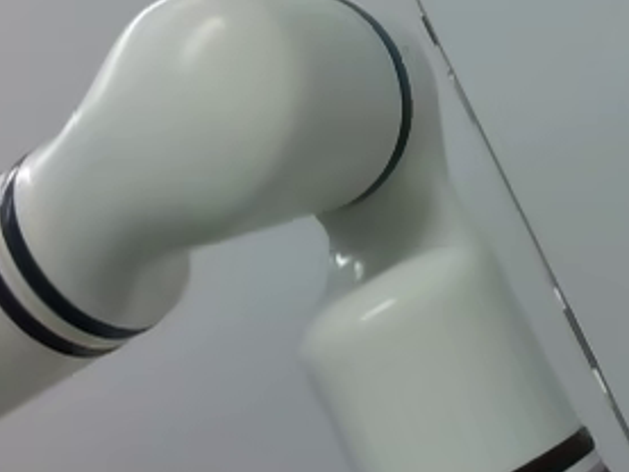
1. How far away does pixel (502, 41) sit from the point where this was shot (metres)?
Somewhere near 0.929 metres.
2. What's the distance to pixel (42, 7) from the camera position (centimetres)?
Maybe 96.4 centimetres.
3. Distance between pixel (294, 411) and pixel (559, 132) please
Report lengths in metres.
About 0.266 metres.
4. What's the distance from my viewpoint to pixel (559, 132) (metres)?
Roughly 0.928 metres from the viewpoint.
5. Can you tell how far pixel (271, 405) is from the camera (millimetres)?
959 millimetres or so.
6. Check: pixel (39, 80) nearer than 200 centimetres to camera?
Yes
